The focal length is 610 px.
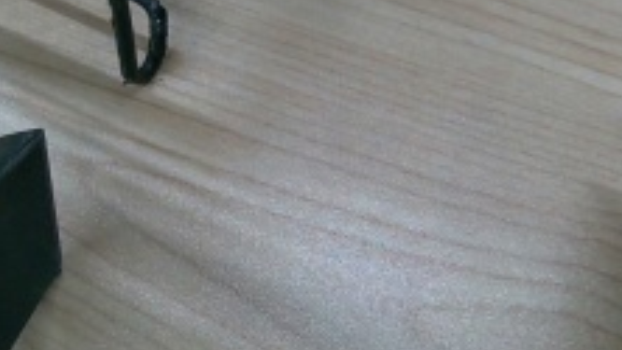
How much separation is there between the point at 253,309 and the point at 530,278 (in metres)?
0.04

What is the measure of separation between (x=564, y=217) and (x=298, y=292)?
0.04m

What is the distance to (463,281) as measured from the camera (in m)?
0.10

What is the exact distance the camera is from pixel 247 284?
0.316ft

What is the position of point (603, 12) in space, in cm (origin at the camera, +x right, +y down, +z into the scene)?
(5.6, -3.1, 11.5)

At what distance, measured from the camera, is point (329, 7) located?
4.51 inches

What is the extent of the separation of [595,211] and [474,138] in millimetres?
22

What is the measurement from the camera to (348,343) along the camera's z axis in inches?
3.68

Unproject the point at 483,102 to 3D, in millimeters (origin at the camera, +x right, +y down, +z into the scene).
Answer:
(30, -13, 108)

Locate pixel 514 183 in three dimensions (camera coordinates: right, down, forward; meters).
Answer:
(0.034, 0.001, 0.103)

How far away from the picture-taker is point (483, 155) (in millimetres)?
104

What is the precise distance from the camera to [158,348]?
93mm

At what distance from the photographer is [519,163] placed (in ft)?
0.34

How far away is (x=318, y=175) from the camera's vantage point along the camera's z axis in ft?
0.34

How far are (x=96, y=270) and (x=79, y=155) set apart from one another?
2.0 centimetres

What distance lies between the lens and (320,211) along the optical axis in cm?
10.1
